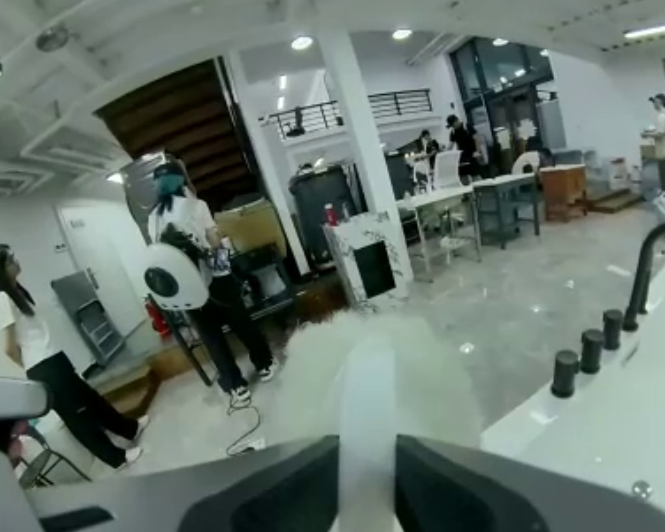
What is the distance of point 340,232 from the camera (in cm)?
202.2

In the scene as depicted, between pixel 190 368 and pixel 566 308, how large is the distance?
3.20 m

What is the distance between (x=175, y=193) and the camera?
1.57 meters

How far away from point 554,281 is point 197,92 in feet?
12.64

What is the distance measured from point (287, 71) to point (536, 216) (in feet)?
24.71

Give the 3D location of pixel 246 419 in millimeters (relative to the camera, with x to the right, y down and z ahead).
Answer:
(-544, 910, 1438)

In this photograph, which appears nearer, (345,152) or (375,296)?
(375,296)

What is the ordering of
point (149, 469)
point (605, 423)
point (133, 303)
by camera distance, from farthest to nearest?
point (133, 303)
point (149, 469)
point (605, 423)

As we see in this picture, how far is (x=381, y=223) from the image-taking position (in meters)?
2.08

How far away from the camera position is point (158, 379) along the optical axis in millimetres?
2326

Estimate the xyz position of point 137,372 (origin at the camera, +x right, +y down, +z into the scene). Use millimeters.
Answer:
(-1965, 967, 2254)

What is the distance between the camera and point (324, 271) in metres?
2.81

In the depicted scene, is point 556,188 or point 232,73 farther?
point 556,188

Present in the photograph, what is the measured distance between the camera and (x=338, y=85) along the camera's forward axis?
2303mm

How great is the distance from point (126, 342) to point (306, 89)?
794.5 cm

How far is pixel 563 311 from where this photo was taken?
132.0 centimetres

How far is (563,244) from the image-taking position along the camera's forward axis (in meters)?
2.26
